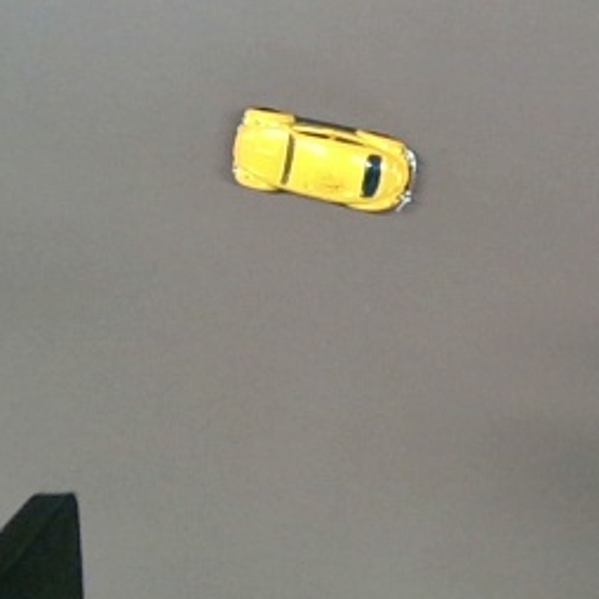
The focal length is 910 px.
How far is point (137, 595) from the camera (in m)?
0.61
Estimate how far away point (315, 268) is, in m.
0.57
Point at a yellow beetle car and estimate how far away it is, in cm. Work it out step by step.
Pixel: (318, 160)
Opposite edges: (236, 144), (411, 179)
Apparent size = sqrt((411 - 236)^2 + (179 - 144)^2) = 178 px
True size ≈ 10.6 cm
Depth = focal length * true size / apparent size = 910 * 10.6 / 178 = 54.2 cm
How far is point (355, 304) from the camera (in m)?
0.57
